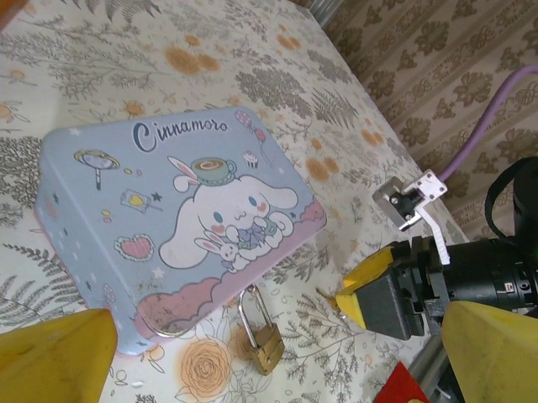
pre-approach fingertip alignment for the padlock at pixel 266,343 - 0.3 inches to the left and 5.1 inches down
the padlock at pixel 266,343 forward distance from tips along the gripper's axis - 4.1 inches
